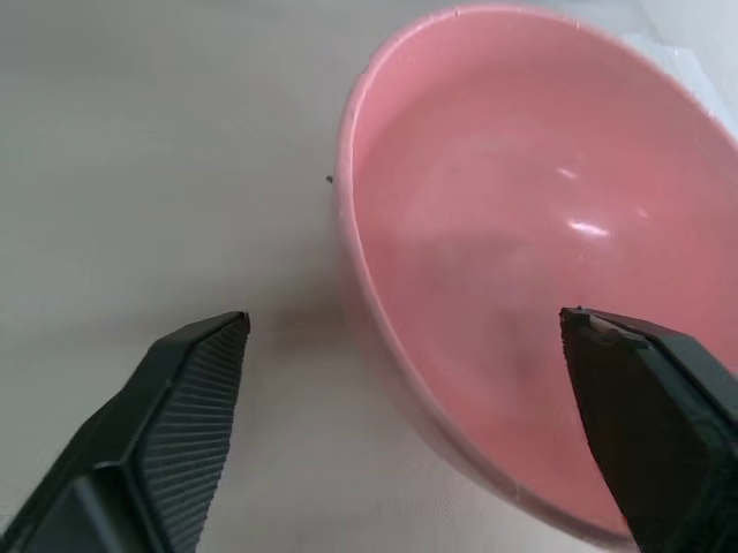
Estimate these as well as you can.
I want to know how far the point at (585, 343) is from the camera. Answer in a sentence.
The picture puts the point at (585, 343) at a depth of 9.0 cm.
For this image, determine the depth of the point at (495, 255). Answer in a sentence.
The point at (495, 255) has a depth from the camera of 15.3 cm.
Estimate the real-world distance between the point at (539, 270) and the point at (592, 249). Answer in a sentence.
The vector from the point at (539, 270) to the point at (592, 249) has a length of 2.3 cm.
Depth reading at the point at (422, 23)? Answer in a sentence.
The distance from the camera to the point at (422, 23) is 10.3 cm.
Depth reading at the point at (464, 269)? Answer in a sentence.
Seen from the camera, the point at (464, 269) lies at a depth of 14.7 cm.
